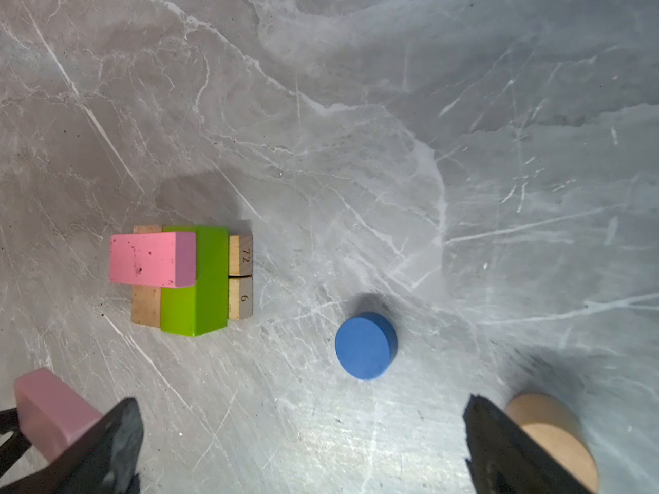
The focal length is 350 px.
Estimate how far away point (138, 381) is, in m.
0.288
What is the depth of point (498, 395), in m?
0.161
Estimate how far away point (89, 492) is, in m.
0.073
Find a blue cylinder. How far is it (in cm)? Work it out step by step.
Location: (365, 345)
Opposite edges: (339, 360), (395, 332)
Span in pixels = sqrt((395 - 339)**2 + (360 - 332)**2) = 63 px
Real span ~ 3.3 cm
Depth = focal length * real span / span in pixels = 350 * 3.3 / 63 = 18.3 cm
